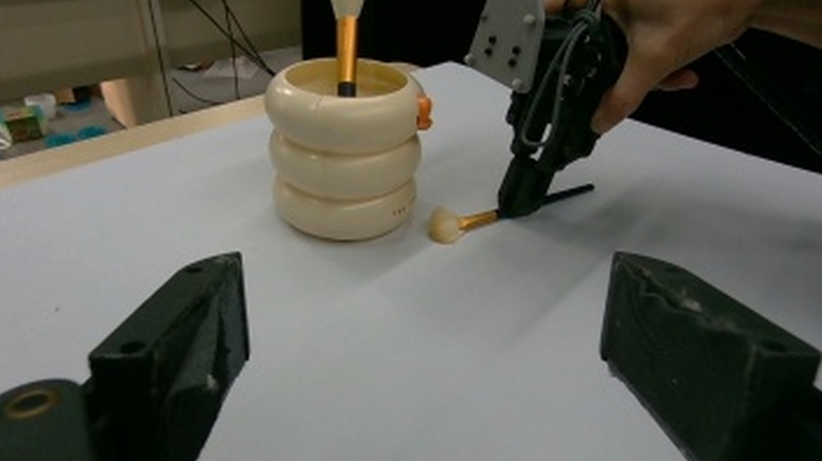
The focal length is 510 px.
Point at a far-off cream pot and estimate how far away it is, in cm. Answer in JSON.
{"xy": [343, 138], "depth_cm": 29.3}
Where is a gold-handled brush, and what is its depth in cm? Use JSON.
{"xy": [348, 15], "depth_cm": 33.9}
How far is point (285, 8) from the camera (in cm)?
178.7
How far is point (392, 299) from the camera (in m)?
0.302
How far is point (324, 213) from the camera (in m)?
0.328
